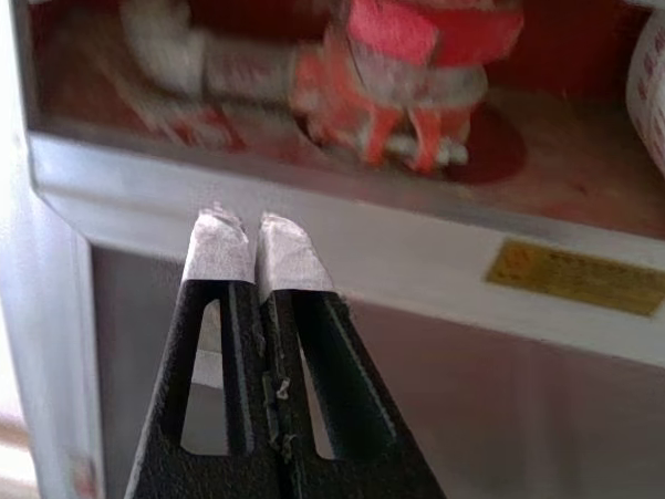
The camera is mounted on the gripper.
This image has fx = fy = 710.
> How far away from the viewer does the small brass plate at <581, 277> sit?
1: 0.412 metres
2: 0.622 metres
1: 0.412 metres
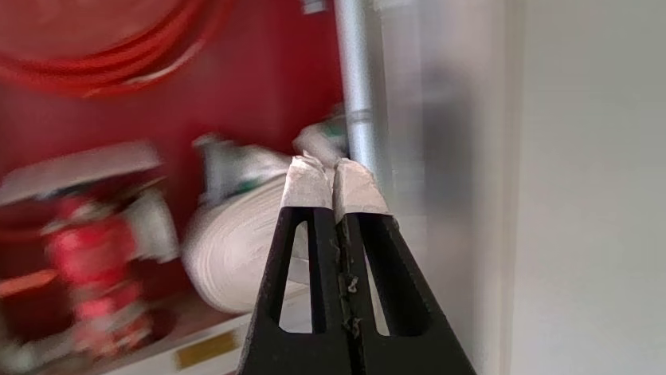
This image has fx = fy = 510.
> How far away from the viewer does the red hose coil at <92, 58> sit?
1: 0.338 metres
2: 0.577 metres
2: 0.577 metres
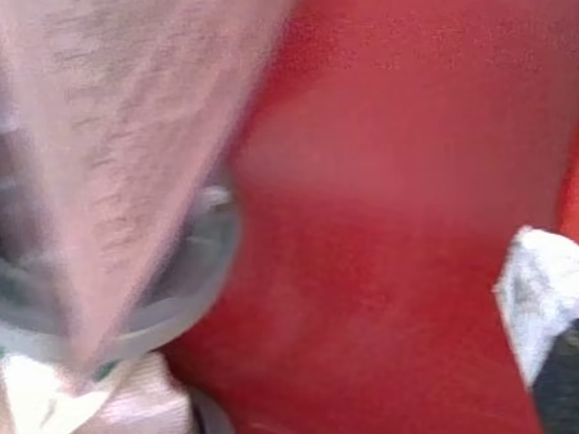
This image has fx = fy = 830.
> How far away from the viewer does the point at <434, 330> sit?
1: 0.352 metres
2: 0.710 metres
1: 0.352 metres
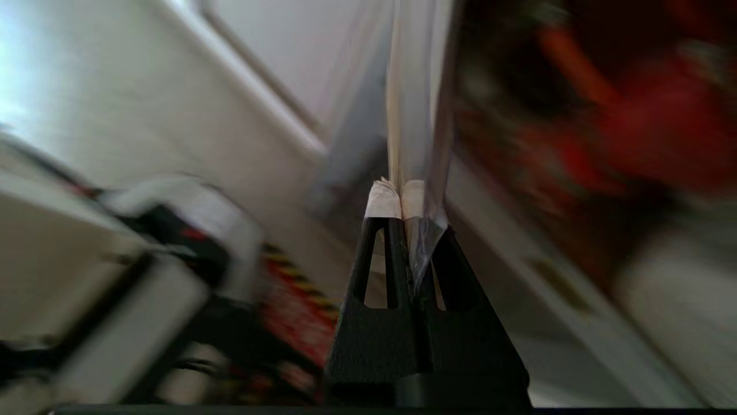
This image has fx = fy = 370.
> How far away from the viewer does the point at <125, 58> sit?
1: 1.275 metres
2: 0.609 metres
1: 1.275 metres
